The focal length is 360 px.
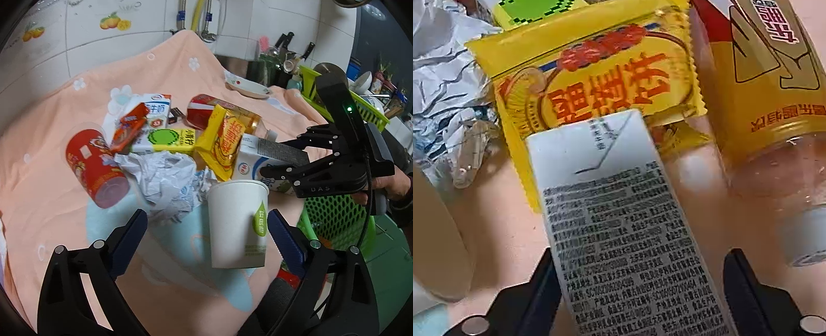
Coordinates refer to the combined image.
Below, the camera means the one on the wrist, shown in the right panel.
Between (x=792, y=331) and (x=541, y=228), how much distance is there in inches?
4.86

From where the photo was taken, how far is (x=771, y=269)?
15.7 cm

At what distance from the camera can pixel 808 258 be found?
0.129 meters

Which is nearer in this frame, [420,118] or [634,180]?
[634,180]

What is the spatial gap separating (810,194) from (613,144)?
8.6 centimetres

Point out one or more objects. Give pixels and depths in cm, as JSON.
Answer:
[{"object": "yellow-labelled bottle", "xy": [772, 83], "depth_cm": 14.1}, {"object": "grey-sided milk carton", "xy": [643, 283], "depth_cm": 9.2}]

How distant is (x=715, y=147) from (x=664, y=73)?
3.03 inches

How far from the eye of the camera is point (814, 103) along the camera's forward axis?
0.438ft

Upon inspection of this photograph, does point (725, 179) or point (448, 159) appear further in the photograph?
point (725, 179)

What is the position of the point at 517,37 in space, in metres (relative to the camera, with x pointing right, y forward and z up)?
(-0.041, 0.135, 0.052)

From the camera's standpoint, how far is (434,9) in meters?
0.177

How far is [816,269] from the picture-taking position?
0.156m

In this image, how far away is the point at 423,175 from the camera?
0.474 feet

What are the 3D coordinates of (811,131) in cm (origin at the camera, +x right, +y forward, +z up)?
(7.5, 12.9, 1.4)

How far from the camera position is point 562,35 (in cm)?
13.5

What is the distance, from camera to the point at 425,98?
170mm

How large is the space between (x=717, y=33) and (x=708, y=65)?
1.8cm
